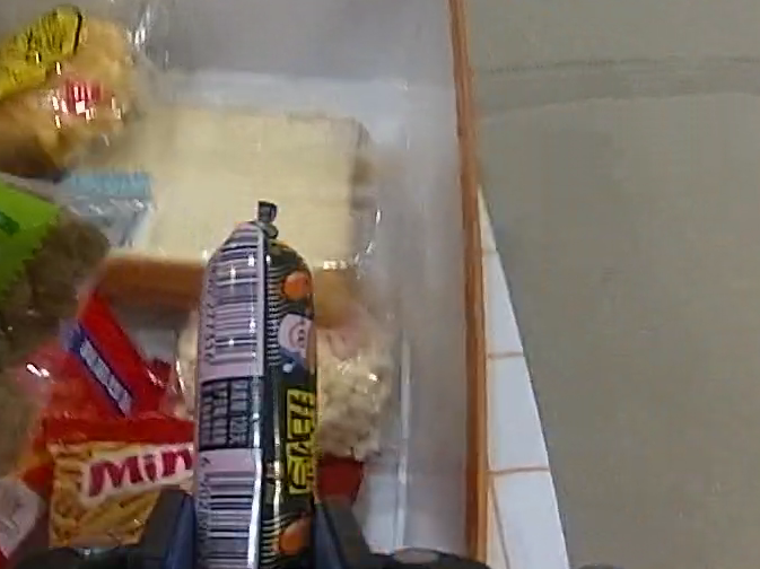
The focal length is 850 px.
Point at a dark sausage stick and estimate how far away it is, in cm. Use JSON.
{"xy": [254, 412], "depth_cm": 13.8}
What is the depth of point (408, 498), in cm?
27.2
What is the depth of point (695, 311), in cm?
33.7
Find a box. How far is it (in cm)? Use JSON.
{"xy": [469, 186], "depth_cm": 22.9}
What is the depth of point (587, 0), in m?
0.443
